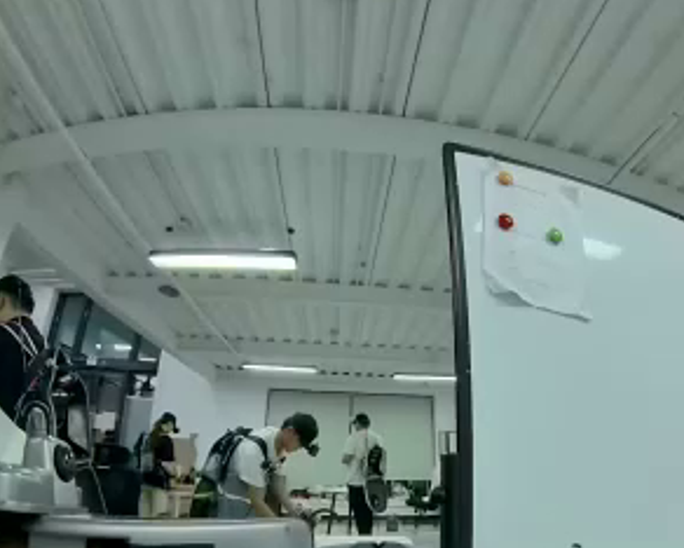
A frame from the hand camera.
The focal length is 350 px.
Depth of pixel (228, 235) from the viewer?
241.5 cm
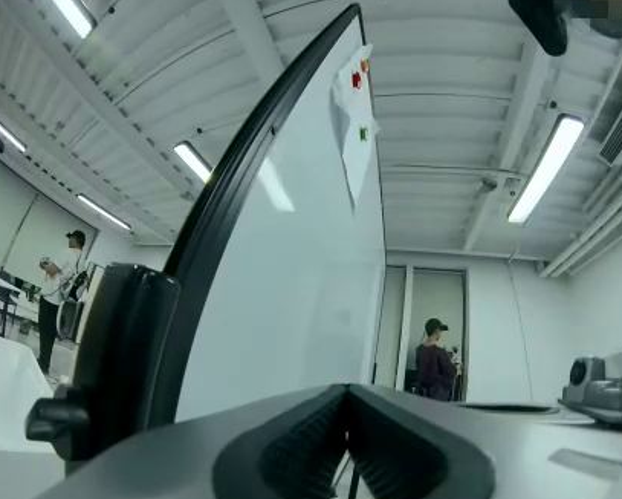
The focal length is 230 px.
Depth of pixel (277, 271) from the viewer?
15.4 cm
